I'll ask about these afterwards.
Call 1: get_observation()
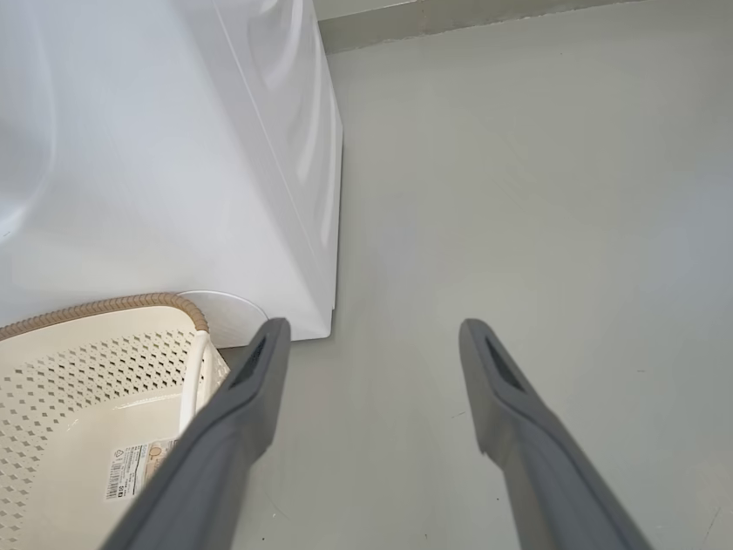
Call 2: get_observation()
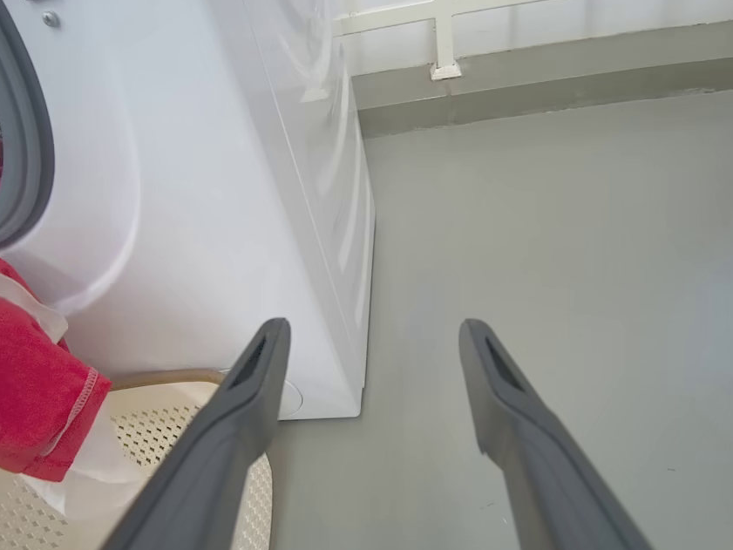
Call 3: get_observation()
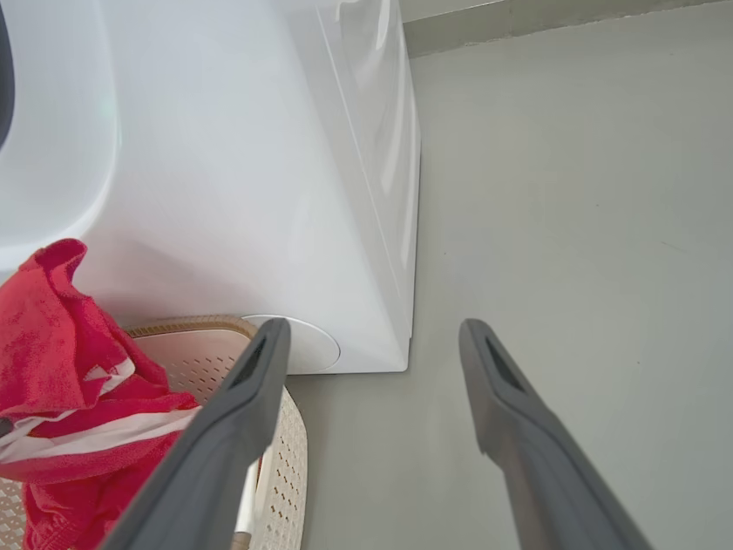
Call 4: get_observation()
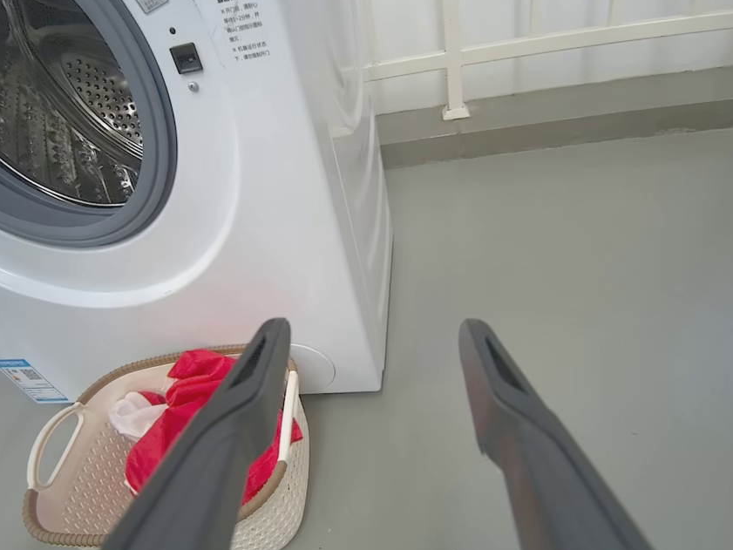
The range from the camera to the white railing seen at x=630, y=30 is 103.3 cm.
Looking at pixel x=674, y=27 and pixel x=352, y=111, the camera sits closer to pixel x=352, y=111.
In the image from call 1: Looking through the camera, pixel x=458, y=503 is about 36.6 cm away.
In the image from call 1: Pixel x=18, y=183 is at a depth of 31.0 cm.
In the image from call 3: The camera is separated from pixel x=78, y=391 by 23.5 cm.
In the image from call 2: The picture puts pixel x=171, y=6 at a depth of 20.5 cm.
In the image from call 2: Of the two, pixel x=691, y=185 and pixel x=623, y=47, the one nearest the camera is pixel x=691, y=185.
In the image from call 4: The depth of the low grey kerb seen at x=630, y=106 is 98.5 cm.
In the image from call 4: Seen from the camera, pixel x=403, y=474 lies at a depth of 51.7 cm.
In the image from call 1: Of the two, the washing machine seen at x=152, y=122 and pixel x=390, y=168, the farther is pixel x=390, y=168.
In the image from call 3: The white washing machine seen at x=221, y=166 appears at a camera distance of 24.0 cm.
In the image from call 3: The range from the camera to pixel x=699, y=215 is 45.0 cm.
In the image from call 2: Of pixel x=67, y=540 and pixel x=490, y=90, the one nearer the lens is pixel x=67, y=540.
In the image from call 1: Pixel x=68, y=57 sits 22.6 cm from the camera.
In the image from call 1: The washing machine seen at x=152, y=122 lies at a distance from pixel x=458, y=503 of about 37.2 cm.
